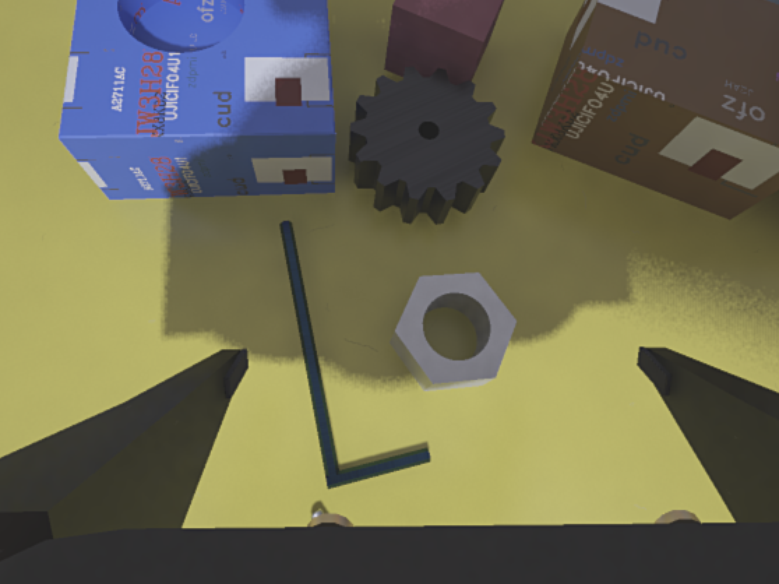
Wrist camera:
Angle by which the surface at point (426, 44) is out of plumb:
0 degrees
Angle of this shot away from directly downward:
18 degrees
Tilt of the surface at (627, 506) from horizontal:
0 degrees
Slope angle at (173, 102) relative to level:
0 degrees
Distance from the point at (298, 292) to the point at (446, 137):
7.0 centimeters
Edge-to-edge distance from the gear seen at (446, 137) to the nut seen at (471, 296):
2.4 centimeters
